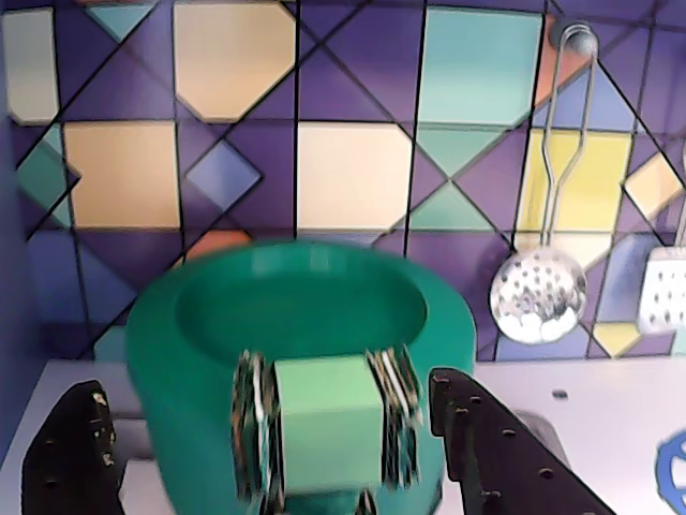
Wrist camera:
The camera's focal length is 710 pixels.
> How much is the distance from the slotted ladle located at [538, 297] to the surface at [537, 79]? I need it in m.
about 0.106 m
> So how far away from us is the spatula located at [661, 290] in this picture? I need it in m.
about 0.393 m
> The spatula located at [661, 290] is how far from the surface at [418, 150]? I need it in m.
about 0.171 m
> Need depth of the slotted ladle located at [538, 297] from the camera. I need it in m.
about 0.348 m
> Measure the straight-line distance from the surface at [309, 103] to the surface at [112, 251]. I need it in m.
about 0.122 m
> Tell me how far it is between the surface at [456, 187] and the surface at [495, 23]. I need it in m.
about 0.080 m
